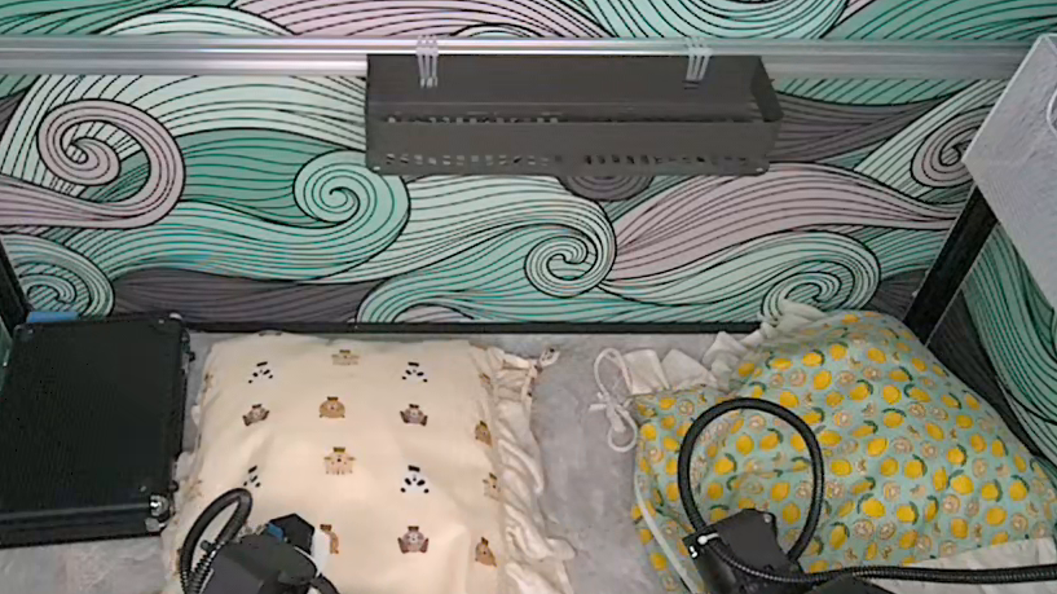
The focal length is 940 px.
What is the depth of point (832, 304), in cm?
125.7
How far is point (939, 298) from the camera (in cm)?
121.1
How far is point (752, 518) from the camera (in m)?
0.71
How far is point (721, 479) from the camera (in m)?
1.05
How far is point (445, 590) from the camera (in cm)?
89.5
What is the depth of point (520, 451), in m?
1.06
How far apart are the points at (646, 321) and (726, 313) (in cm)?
10.8
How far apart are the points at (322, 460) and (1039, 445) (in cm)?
79.2
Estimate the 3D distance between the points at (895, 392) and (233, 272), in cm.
80.8
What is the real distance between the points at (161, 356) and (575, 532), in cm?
53.8
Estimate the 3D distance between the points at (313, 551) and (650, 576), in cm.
41.8
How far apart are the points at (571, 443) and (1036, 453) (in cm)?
50.7
